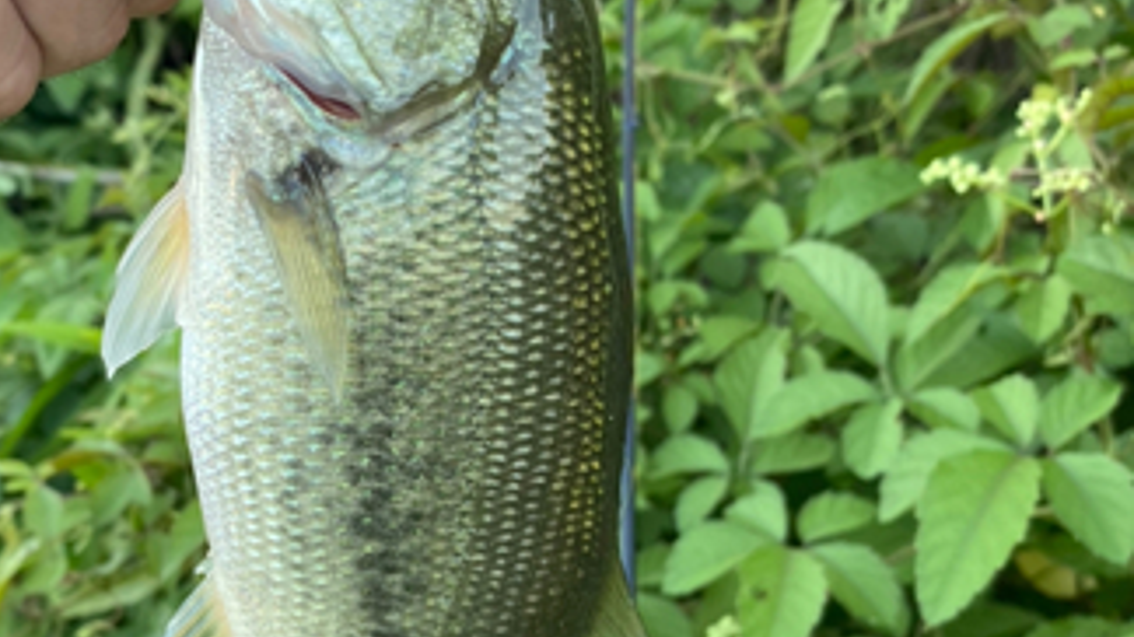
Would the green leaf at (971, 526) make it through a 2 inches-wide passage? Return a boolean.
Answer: True
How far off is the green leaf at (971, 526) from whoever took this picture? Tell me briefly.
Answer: It's 17.1 inches away.
